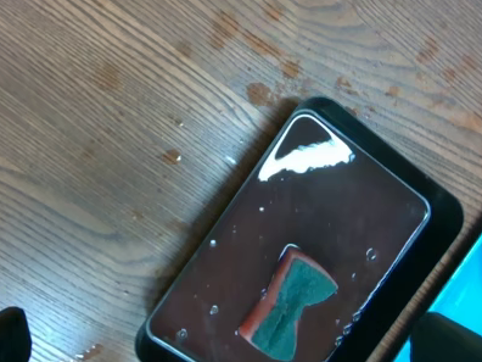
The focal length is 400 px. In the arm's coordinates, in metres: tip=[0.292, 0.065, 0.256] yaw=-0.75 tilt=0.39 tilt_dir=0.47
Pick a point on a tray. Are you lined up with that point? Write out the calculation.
Tray: pixel (470, 302)
Spot straight below the gripper: (180, 199)
Error right in the picture ≈ 0.295 m
Error up in the picture ≈ -0.107 m
Picture right, in the arm's axes = (cos(yaw), sin(yaw)) = (cos(-0.75), sin(-0.75)) = (0.732, -0.682)
Picture up, in the arm's axes = (-sin(yaw), cos(yaw)) = (0.682, 0.732)
Move = error right * picture right + error up * picture up = 0.295 * (0.732, -0.682) + (-0.107) * (0.682, 0.732) = (0.143, -0.280) m
Goal = tip + move = (0.292, 0.065) + (0.143, -0.280) = (0.435, -0.215) m
Distance to move = sqrt(0.143^2 + (-0.280)^2) = 0.314 m
Lined up (within 0.02 m)? 0.314 >= 0.02, so no
